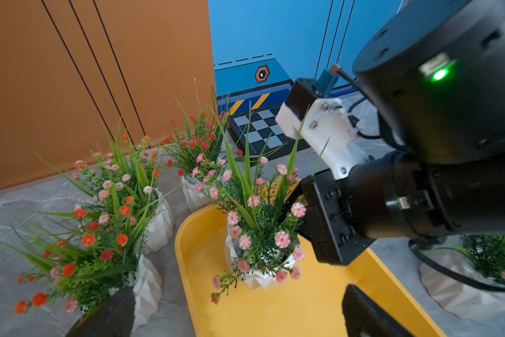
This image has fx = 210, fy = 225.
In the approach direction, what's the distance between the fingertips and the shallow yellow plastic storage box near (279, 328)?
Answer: around 116 millimeters
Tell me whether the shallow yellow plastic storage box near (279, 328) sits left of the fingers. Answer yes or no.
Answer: no
